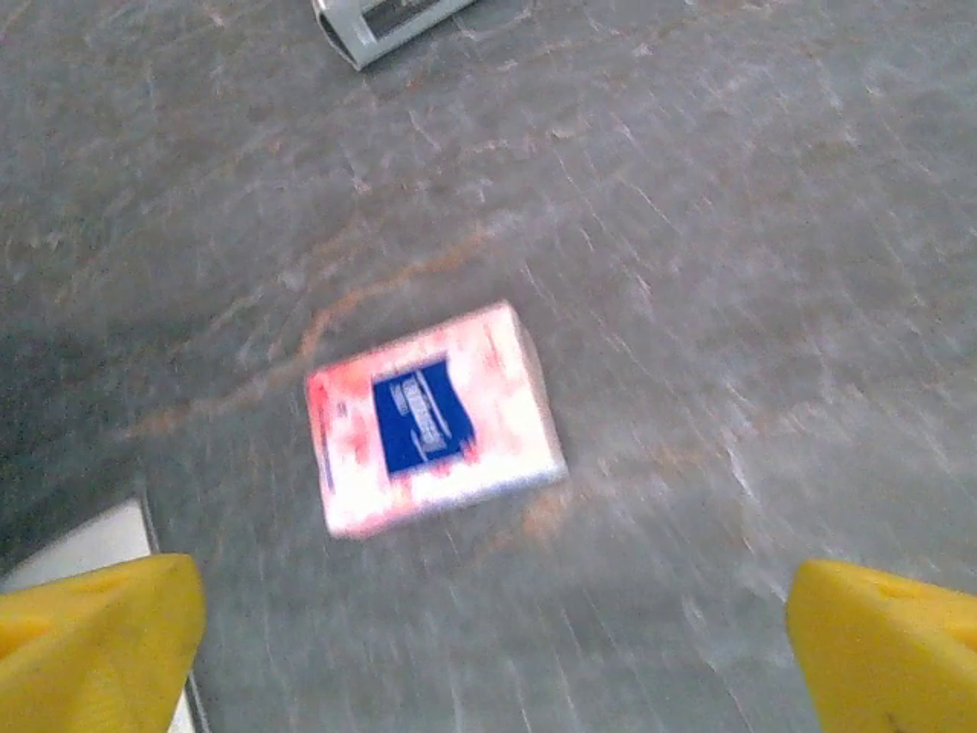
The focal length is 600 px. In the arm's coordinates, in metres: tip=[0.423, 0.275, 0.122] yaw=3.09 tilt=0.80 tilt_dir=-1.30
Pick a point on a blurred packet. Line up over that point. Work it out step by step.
Blurred packet: at (435, 420)
Where the gripper would land: (594, 565)
Error right in the picture ≈ -0.041 m
Error up in the picture ≈ 0.042 m
Picture right, in the arm's axes = (cos(yaw), sin(yaw)) = (cos(3.09), sin(3.09)) = (-0.999, 0.052)
Picture up, in the arm's axes = (-sin(yaw), cos(yaw)) = (-0.052, -0.999)
Move = error right * picture right + error up * picture up = -0.041 * (-0.999, 0.052) + 0.042 * (-0.052, -0.999) = (0.039, -0.044) m
Goal = tip + move = (0.423, 0.275) + (0.039, -0.044) = (0.462, 0.231) m
Distance to move = sqrt(0.039^2 + (-0.044)^2) = 0.059 m
Already lined up (within 0.02 m)? 0.059 >= 0.02, so no
